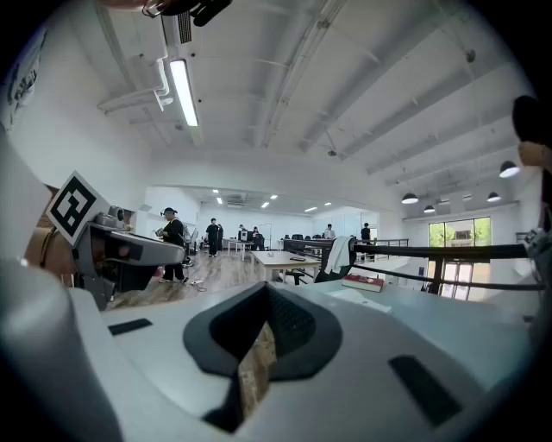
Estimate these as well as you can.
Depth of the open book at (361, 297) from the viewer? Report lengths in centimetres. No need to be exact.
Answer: 56 cm
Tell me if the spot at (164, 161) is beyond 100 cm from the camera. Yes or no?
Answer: Yes
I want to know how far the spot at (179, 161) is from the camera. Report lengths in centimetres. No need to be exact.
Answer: 279 cm
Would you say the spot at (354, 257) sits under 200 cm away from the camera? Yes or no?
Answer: Yes
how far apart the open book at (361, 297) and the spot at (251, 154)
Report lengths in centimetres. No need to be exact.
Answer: 362 cm
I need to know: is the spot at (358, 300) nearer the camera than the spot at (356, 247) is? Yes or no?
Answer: Yes
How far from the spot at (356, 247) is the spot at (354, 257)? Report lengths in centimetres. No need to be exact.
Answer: 17 cm
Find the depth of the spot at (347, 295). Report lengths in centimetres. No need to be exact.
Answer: 62 cm
